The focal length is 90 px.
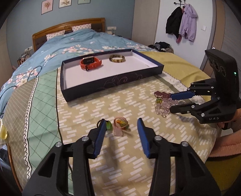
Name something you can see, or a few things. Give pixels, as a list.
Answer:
- pink braided bracelet (120, 123)

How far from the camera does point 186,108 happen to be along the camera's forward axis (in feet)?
0.45

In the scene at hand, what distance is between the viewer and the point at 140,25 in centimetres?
185.9

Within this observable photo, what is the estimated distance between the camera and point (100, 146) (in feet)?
0.27

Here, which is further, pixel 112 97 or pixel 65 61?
pixel 65 61

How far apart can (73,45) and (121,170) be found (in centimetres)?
100.9

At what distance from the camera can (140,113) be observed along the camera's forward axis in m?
0.17

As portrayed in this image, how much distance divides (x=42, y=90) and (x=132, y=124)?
0.828ft

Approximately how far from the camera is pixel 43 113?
14.3cm

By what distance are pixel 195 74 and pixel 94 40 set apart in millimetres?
1233

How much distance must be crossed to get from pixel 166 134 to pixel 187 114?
0.08 meters

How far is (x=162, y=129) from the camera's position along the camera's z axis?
0.14 m

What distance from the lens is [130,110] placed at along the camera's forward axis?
17.2cm

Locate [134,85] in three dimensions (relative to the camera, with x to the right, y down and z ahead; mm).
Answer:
(31, -30, 229)

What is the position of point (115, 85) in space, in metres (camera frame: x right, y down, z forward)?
(-0.014, -0.026, 0.219)

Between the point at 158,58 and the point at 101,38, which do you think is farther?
the point at 101,38

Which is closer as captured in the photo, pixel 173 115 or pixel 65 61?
pixel 173 115

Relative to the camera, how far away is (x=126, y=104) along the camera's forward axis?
7.17 inches
